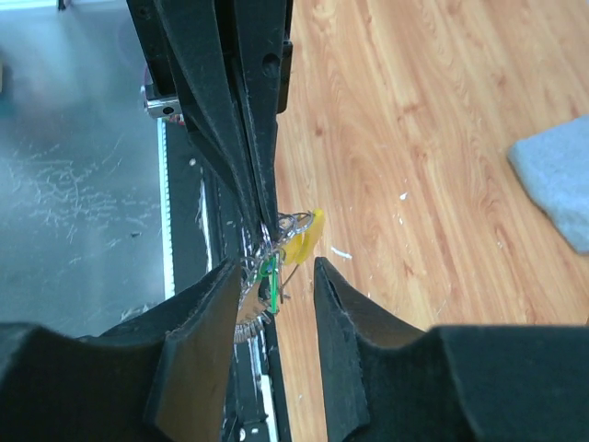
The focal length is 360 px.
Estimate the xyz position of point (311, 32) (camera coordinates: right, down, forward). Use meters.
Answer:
(0.037, -0.351, 0.672)

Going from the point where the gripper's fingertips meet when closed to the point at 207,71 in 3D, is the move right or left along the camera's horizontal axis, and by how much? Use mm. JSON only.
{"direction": "left", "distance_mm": 27}

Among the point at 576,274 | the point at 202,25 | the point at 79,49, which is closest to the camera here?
the point at 202,25

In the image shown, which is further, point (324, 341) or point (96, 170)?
point (96, 170)

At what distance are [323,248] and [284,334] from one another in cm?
13.5

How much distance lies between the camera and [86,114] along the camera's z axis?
0.60 metres

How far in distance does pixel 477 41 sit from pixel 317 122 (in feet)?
1.18

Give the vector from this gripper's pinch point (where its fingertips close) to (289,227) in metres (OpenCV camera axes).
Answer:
(0.005, -0.015, 0.037)

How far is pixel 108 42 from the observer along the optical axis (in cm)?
65.6

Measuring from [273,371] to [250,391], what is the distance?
39mm

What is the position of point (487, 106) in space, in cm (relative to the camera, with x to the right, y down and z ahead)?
(34.3, -19.7, 62.2)

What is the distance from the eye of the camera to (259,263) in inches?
7.24

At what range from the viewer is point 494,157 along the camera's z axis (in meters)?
0.59

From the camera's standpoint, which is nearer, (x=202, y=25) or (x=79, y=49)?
(x=202, y=25)

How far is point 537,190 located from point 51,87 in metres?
0.82

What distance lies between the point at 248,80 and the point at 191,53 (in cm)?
2.4

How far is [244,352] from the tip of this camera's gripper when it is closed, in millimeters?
376

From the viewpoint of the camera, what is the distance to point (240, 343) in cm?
48.7

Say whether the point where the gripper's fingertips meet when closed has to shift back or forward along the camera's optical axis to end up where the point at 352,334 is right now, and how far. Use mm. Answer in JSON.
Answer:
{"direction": "back", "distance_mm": 78}

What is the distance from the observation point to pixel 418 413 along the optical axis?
0.128 ft

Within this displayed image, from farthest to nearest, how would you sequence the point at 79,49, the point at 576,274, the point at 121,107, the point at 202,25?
the point at 79,49
the point at 121,107
the point at 576,274
the point at 202,25

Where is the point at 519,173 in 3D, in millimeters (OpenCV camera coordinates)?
(362, -72, 564)

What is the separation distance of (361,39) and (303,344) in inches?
21.74

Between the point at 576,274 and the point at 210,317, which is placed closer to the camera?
the point at 210,317

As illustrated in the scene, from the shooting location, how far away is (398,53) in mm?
658

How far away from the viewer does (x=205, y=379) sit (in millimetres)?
88

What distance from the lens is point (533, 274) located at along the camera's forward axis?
20.61 inches
